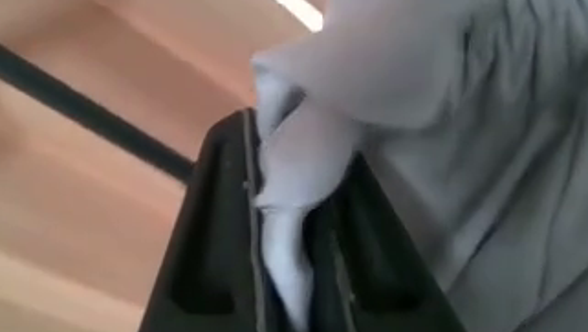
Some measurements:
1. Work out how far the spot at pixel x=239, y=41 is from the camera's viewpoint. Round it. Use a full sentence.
The spot at pixel x=239, y=41 sits 62 cm from the camera.
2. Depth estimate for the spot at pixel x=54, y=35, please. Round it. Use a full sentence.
Looking through the camera, the spot at pixel x=54, y=35 is about 55 cm away.
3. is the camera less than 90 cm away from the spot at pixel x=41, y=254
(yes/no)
Yes.
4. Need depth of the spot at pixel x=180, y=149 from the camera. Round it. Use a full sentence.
The spot at pixel x=180, y=149 sits 66 cm from the camera.
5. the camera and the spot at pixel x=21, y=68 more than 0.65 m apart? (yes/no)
No.
